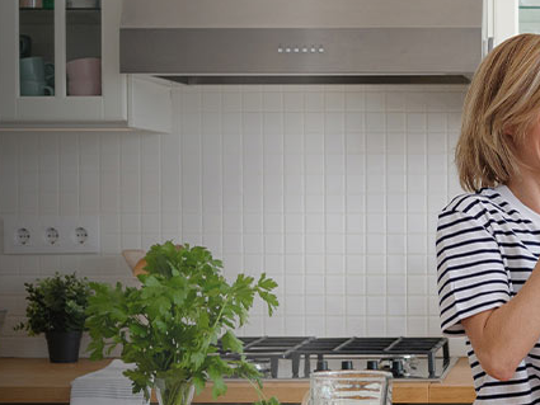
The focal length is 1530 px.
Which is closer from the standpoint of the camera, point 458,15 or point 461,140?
point 461,140

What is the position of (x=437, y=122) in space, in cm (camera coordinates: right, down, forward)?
(36, -17, 320)

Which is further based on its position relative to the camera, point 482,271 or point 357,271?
point 357,271

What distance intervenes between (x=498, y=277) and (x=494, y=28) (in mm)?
1354

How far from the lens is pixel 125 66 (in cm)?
291

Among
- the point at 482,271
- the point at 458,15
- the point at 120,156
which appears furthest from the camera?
the point at 120,156

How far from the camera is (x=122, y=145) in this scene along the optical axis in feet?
10.8

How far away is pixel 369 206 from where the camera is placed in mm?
3231

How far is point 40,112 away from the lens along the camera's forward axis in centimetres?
303

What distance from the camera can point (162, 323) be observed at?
1.10 m

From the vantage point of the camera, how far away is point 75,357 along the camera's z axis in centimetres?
312

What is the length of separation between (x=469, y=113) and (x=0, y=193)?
1.86 metres

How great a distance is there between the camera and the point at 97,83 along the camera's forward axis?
119 inches

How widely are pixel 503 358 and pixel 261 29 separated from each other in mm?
1392

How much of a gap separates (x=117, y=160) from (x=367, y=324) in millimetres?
636

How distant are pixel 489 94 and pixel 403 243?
5.26ft

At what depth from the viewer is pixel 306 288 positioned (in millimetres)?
3259

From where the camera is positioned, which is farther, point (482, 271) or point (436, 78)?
point (436, 78)

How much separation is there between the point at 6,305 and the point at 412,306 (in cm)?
87

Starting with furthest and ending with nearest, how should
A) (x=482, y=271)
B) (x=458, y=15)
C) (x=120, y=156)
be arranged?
(x=120, y=156) → (x=458, y=15) → (x=482, y=271)

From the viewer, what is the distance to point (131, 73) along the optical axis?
9.56ft

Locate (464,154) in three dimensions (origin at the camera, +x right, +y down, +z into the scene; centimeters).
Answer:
(22, -5, 168)

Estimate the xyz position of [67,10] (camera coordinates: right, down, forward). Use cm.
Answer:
(-38, -37, 301)
